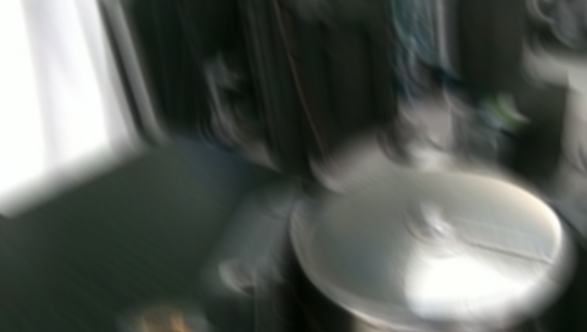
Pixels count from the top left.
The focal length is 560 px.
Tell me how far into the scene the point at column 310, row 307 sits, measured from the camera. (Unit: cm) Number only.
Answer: 8
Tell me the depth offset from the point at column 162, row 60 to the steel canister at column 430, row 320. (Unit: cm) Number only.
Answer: -192
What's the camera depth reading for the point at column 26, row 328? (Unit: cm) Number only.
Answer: 21
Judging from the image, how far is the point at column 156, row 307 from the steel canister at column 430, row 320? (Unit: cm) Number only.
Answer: 17
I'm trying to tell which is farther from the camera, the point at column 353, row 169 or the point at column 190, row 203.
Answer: point at column 353, row 169
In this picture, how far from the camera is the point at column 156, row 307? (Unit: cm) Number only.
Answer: 21
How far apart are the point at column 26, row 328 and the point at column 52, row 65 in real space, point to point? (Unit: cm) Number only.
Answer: 161
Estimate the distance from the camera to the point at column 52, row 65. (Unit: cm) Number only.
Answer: 168
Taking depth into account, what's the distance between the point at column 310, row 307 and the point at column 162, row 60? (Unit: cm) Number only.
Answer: 199
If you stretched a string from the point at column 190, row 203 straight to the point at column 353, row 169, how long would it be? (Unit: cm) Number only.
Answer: 179
